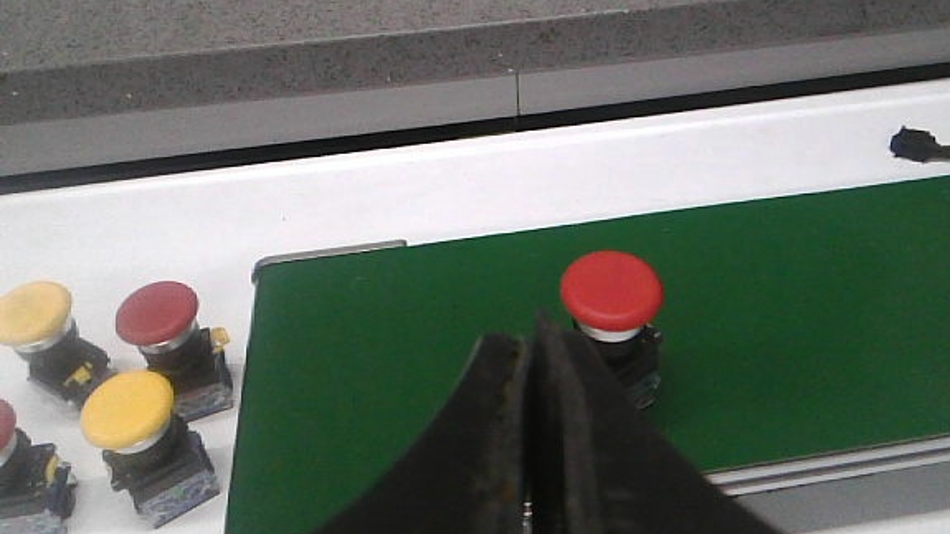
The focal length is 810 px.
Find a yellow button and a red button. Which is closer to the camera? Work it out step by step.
Yellow button: pixel (126, 410), depth ≈ 35.2 cm
Red button: pixel (612, 290), depth ≈ 31.7 cm
Compare the depths: 31.7 < 35.2
Closer: red button
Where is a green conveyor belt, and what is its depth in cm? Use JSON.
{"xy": [843, 319], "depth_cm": 38.0}
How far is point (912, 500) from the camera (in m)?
0.368
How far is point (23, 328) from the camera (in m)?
0.388
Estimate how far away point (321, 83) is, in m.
0.549
